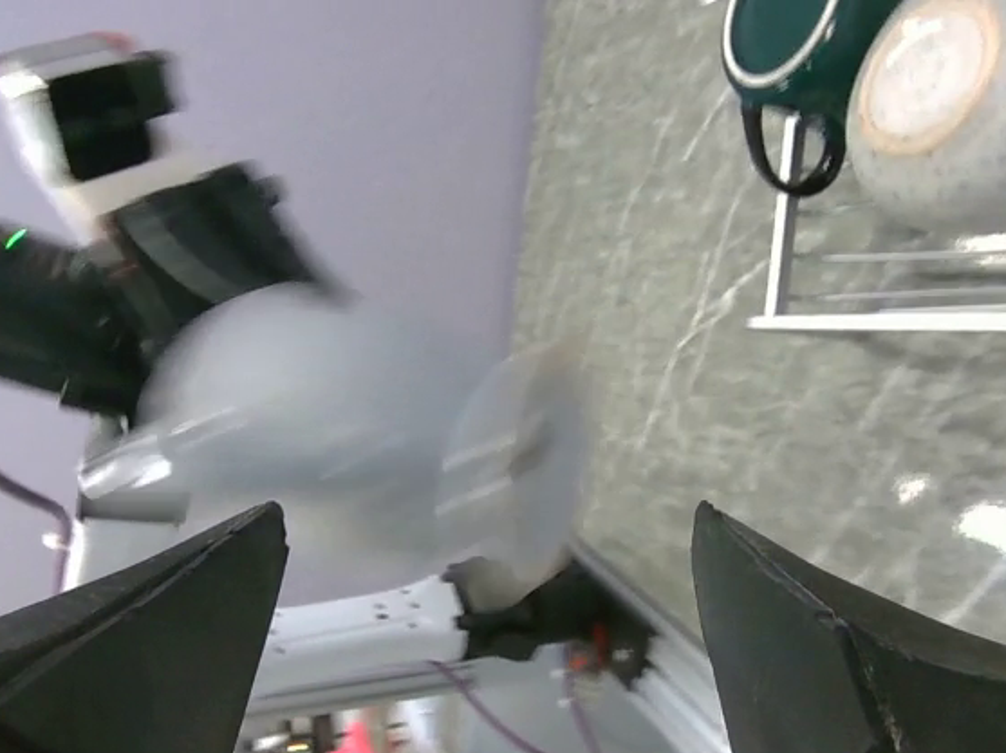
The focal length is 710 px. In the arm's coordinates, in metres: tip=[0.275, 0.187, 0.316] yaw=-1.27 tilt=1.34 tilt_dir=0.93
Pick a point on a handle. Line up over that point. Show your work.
Handle: at (819, 179)
Where the gripper would land: right of the picture
Offset right in the picture: about -0.136 m
Offset up in the picture: about 0.154 m
Picture right, in the arm's axes = (cos(yaw), sin(yaw)) = (cos(-1.27), sin(-1.27)) = (0.296, -0.955)
Picture up, in the arm's axes = (-sin(yaw), cos(yaw)) = (0.955, 0.296)
Move = offset right * picture right + offset up * picture up = -0.136 * (0.296, -0.955) + 0.154 * (0.955, 0.296) = (0.107, 0.175) m
Goal = tip + move = (0.275, 0.187) + (0.107, 0.175) = (0.382, 0.362) m
Distance to move = sqrt(0.107^2 + 0.175^2) = 0.205 m
Lined up before moving (within 0.02 m)? 0.205 >= 0.02, so no
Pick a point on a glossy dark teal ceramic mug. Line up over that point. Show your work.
Glossy dark teal ceramic mug: at (791, 53)
Where the gripper would land: right of the picture
Offset right in the picture: about -0.090 m
Offset up in the picture: about 0.184 m
Picture right, in the arm's axes = (cos(yaw), sin(yaw)) = (cos(-1.27), sin(-1.27)) = (0.296, -0.955)
Picture up, in the arm's axes = (-sin(yaw), cos(yaw)) = (0.955, 0.296)
Move = offset right * picture right + offset up * picture up = -0.090 * (0.296, -0.955) + 0.184 * (0.955, 0.296) = (0.149, 0.140) m
Goal = tip + move = (0.275, 0.187) + (0.149, 0.140) = (0.424, 0.327) m
Distance to move = sqrt(0.149^2 + 0.140^2) = 0.204 m
Lined up before moving (within 0.02 m)? 0.204 >= 0.02, so no
